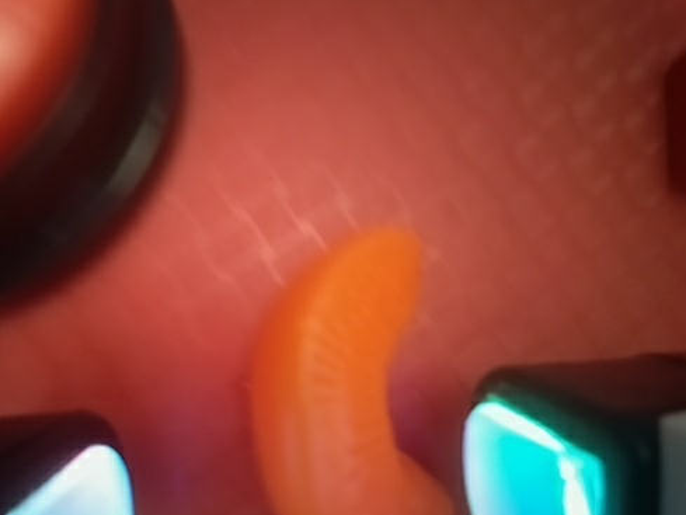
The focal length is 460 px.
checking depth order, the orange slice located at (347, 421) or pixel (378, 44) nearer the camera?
The orange slice located at (347, 421)
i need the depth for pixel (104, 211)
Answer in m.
Approx. 0.070 m
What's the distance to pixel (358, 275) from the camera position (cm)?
Approx. 7.2 cm
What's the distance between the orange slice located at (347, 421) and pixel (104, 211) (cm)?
Approx. 4.9 cm
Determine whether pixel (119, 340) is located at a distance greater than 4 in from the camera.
Nope
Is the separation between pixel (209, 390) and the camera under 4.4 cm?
Nope
